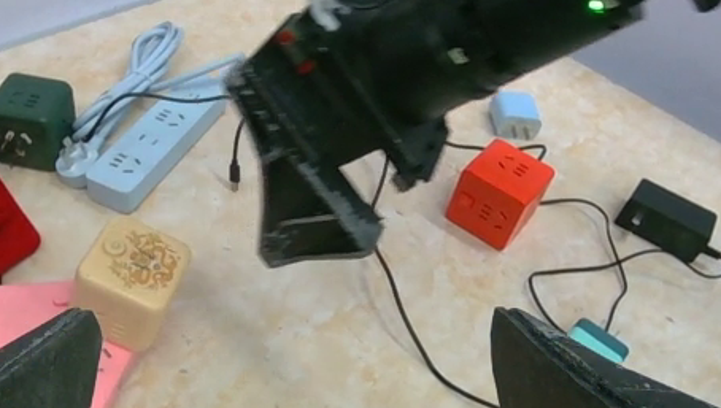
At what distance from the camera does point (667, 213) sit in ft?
2.05

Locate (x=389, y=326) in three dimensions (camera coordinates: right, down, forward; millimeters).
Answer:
(21, 93, 518)

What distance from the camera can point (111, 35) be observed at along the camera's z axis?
719 mm

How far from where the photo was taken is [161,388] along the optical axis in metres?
0.44

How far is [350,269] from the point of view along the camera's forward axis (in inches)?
21.68

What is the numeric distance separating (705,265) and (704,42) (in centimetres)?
31.0

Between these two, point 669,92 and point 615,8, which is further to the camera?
point 669,92

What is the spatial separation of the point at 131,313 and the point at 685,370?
41.7 cm

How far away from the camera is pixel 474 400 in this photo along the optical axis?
0.49 metres

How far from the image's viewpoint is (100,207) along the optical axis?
1.784ft

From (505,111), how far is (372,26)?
0.42 metres

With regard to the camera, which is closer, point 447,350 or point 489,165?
point 447,350

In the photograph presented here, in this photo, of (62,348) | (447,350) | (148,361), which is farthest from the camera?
(447,350)

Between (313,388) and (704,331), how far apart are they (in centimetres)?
33.0

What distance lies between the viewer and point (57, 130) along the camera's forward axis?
539mm

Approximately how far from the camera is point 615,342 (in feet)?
1.68

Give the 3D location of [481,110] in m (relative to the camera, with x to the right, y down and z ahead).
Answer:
(0.125, -0.097, 0.743)

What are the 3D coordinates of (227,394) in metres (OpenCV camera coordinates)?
(-0.090, 0.128, 0.450)

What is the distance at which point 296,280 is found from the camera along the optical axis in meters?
0.53

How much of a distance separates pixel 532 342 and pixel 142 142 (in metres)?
0.50

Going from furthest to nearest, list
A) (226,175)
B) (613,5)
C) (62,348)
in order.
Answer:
(226,175) > (613,5) > (62,348)

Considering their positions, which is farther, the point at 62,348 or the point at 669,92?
the point at 669,92

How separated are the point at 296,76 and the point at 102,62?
0.46 m
